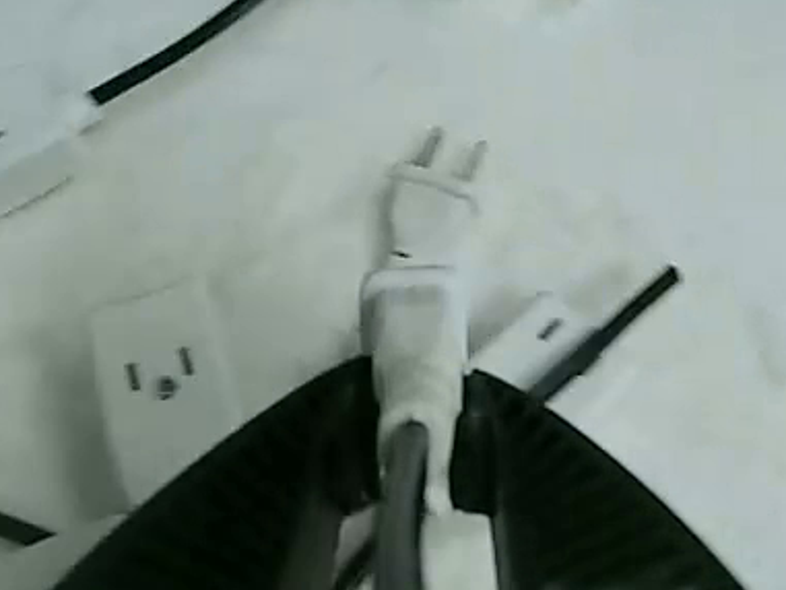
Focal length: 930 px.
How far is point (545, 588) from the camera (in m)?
0.088
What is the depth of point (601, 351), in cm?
21.7
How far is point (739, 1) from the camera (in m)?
0.295
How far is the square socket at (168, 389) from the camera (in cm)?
20.0
